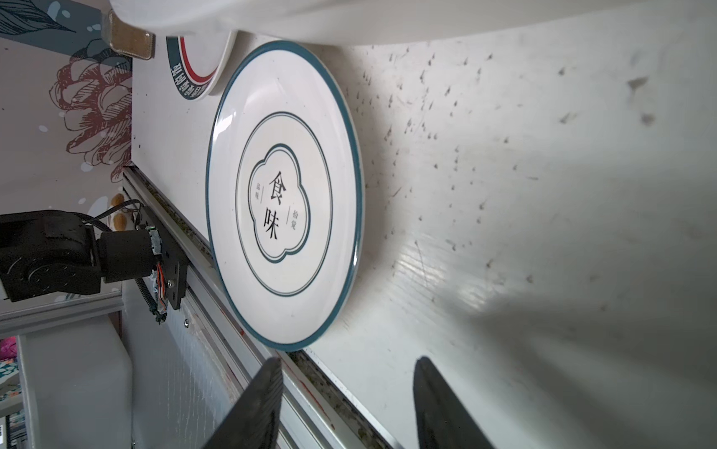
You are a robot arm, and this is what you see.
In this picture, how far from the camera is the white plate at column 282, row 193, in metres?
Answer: 0.185 meters
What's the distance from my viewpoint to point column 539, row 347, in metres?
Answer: 0.102 meters
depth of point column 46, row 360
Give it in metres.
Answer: 0.516 meters
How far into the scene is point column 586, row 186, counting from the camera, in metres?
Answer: 0.087 meters
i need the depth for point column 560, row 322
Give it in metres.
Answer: 0.097 meters
